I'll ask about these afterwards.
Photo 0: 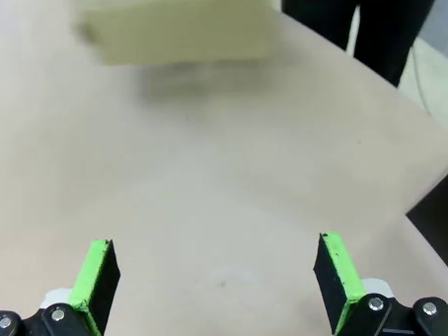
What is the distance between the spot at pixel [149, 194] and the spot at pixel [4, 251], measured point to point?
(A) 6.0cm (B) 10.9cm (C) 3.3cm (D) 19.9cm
D
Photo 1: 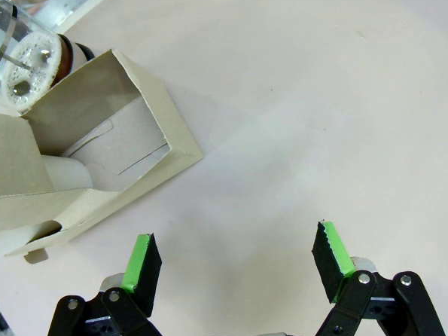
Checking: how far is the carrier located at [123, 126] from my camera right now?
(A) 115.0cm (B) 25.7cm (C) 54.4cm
B
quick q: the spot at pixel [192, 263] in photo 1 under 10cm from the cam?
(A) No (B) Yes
A
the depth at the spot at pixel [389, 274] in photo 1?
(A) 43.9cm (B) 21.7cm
B
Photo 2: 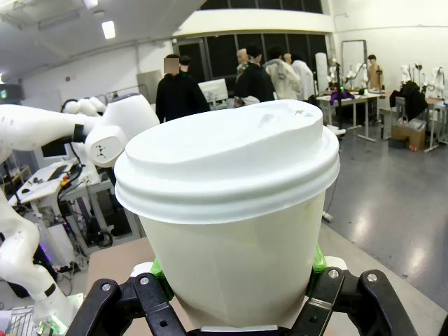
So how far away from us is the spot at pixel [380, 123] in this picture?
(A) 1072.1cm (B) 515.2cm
B
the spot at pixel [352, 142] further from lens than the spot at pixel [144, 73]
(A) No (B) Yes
A
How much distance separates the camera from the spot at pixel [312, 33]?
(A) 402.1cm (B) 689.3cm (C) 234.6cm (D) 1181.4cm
B
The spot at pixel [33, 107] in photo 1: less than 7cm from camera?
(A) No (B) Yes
A
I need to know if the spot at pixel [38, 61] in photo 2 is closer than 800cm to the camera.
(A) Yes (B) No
A
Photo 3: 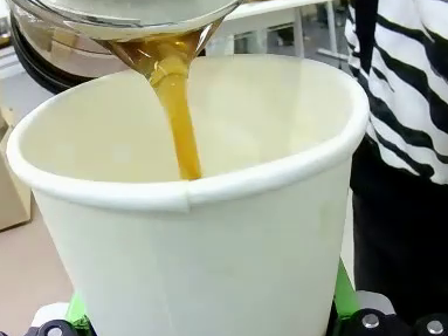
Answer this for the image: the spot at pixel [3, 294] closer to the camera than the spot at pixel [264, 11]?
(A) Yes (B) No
A
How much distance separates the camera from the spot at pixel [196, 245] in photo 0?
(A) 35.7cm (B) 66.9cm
A
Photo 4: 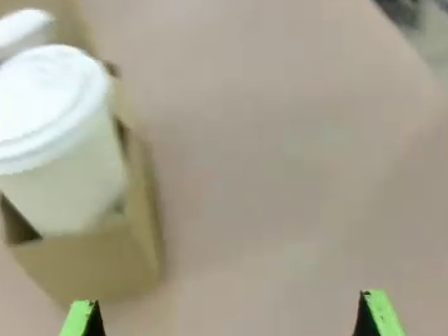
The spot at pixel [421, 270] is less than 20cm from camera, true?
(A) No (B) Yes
A
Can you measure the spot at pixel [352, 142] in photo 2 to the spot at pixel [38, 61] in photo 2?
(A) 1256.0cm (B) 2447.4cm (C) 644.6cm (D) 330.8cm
C
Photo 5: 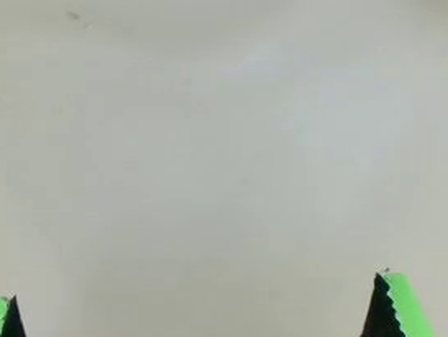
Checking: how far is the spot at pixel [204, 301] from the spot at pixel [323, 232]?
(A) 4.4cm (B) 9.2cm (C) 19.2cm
B
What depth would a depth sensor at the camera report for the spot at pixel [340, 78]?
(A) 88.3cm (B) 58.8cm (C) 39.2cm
C
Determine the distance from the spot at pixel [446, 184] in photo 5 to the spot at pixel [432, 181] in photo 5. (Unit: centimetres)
1.1cm
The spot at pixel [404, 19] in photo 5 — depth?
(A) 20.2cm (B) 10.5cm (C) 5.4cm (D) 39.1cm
D
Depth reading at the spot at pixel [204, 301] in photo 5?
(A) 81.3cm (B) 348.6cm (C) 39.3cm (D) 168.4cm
C
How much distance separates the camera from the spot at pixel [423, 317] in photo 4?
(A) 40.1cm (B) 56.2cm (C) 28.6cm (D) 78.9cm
C
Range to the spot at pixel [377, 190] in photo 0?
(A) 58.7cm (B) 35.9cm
B
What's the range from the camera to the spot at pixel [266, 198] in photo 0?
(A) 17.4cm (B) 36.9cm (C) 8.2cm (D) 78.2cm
B
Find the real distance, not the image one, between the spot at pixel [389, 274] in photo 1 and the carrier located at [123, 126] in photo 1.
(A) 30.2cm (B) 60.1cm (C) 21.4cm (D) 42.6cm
A
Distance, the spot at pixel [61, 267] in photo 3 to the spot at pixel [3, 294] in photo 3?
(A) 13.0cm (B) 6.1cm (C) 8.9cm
B
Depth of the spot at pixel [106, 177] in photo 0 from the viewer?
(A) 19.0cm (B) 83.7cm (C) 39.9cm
C
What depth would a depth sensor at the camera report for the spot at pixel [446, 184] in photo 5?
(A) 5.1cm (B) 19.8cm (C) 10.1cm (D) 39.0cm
D
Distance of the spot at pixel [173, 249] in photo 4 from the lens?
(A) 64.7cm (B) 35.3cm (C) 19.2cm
B
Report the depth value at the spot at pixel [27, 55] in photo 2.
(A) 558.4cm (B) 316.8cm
B
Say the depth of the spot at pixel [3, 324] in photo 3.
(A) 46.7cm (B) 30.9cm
B
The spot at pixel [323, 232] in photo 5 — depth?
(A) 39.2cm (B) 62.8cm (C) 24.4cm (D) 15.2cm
A
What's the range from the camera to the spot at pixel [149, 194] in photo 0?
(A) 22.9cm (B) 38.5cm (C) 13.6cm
B
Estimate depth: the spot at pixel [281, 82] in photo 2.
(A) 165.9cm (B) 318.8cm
B
